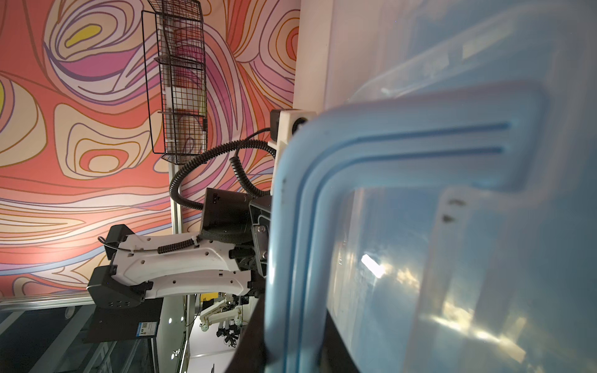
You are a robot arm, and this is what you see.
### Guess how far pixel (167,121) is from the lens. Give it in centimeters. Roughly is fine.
63 cm.

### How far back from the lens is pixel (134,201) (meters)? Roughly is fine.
0.70 m.

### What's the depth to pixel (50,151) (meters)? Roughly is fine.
0.62 m.

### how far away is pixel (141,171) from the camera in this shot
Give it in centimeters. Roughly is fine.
68 cm.

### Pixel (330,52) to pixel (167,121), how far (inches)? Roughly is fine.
20 in.

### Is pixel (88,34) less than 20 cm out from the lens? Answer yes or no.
No.

